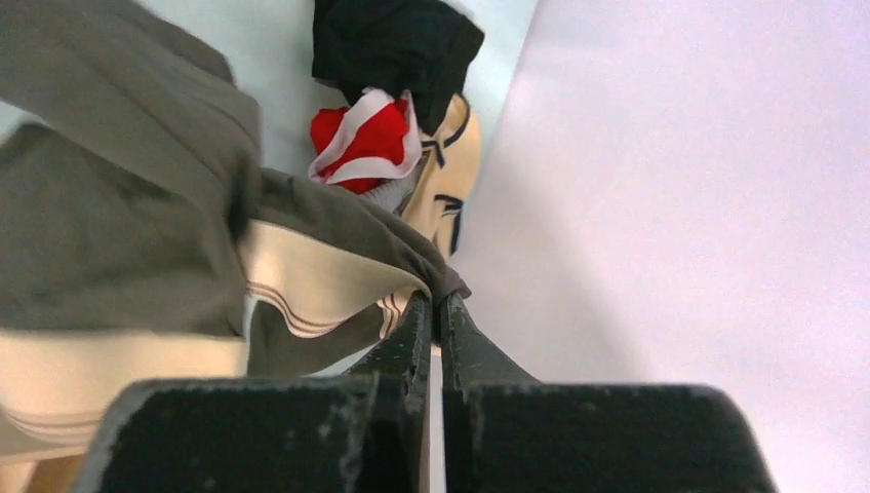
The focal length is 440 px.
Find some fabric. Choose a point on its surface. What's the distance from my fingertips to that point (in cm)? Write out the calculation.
Where the fingertips would meet: at (437, 299), depth ≈ 14.9 cm
Fabric: at (363, 136), depth ≈ 39.8 cm
Ahead = object depth - fingertip depth = 39.8 - 14.9 = 24.9 cm
Right of the fingertips ≈ -6.7 cm
Down from the fingertips ≈ -11.8 cm
Distance = √(ahead² + right² + down²) = √(24.9² + (-6.7)² + (-11.8)²) = 28.4 cm
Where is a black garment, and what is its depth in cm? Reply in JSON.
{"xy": [394, 45], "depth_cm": 40.5}
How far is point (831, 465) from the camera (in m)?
0.44
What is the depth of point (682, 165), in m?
0.54
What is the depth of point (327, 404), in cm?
3.3
